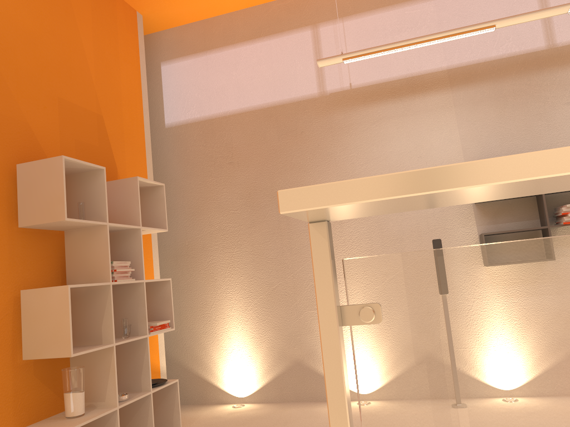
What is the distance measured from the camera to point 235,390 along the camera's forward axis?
15.2 ft

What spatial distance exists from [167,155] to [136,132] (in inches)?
23.0

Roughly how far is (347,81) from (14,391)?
3.58m

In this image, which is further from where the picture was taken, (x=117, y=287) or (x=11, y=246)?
(x=117, y=287)

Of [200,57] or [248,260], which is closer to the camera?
[248,260]

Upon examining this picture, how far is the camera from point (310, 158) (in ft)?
15.2

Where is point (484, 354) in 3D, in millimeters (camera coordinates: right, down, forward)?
(280, 199, 693)

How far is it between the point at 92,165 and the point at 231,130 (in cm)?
188

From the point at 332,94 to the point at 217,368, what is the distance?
2825 mm

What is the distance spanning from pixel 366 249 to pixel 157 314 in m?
1.87

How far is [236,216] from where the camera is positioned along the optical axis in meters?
4.81

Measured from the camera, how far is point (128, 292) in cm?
368

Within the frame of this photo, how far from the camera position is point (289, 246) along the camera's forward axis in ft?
15.2

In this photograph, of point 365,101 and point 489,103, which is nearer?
point 489,103

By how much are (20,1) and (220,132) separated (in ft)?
6.74

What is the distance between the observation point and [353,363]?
4.35 meters

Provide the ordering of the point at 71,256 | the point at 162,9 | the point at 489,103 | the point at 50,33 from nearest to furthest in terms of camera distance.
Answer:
1. the point at 71,256
2. the point at 50,33
3. the point at 489,103
4. the point at 162,9

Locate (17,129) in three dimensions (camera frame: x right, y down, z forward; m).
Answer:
(-1.74, -0.55, 3.20)

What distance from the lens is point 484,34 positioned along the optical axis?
4277 mm

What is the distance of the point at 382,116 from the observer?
14.7 ft

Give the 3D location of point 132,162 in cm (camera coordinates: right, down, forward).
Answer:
(-136, -46, 442)

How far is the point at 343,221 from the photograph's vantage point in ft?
14.7

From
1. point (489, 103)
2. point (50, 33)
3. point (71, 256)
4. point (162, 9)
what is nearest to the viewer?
point (71, 256)
